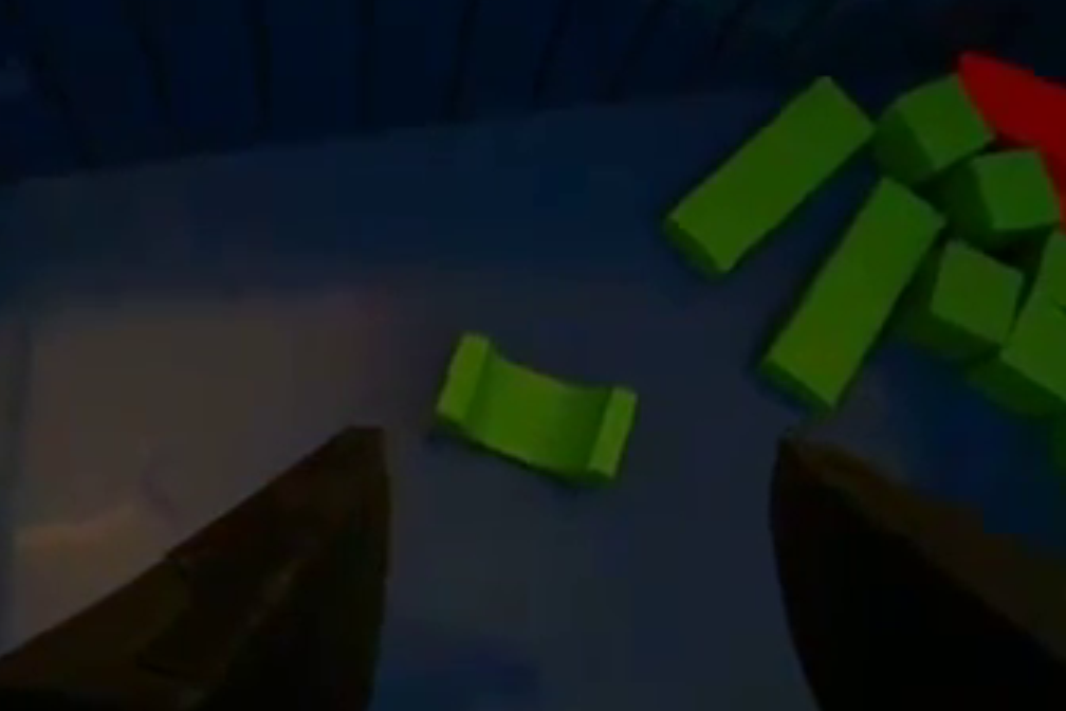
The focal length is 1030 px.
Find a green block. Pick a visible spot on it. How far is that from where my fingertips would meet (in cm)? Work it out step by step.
Where the fingertips would meet: pixel (580, 471), depth ≈ 10.9 cm
Green block: pixel (810, 138), depth ≈ 37.8 cm
Ahead = object depth - fingertip depth = 37.8 - 10.9 = 26.9 cm
Right of the fingertips ≈ 11.1 cm
Down from the fingertips ≈ -7.6 cm
Distance = √(ahead² + right² + down²) = √(26.9² + 11.1² + (-7.6)²) = 30.1 cm
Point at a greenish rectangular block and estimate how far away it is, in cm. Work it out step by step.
Pixel: (931, 134)
Edge pixels: (876, 159), (973, 105)
Span in pixels = √((973 - 876)² + (159 - 105)²) = 111 px
Physical span ≈ 3.9 cm
Distance from the camera = focal length · physical span / span in pixels = 1030 · 3.9 / 111 = 36.2 cm
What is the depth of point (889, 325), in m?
0.37
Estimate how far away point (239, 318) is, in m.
0.35
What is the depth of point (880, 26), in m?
0.37
